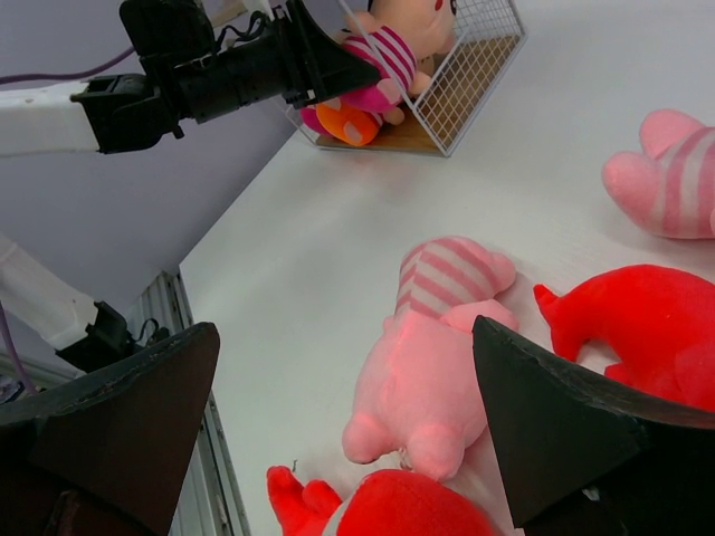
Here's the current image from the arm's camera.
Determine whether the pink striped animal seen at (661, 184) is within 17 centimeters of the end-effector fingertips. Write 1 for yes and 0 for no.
0

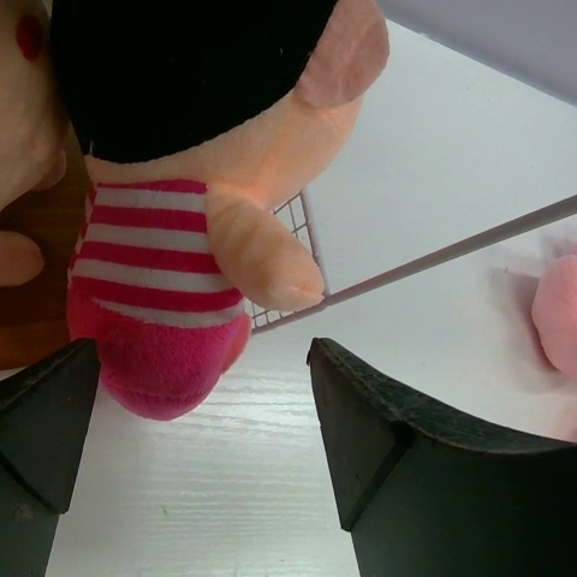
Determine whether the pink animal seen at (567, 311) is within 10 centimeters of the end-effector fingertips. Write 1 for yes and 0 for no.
0

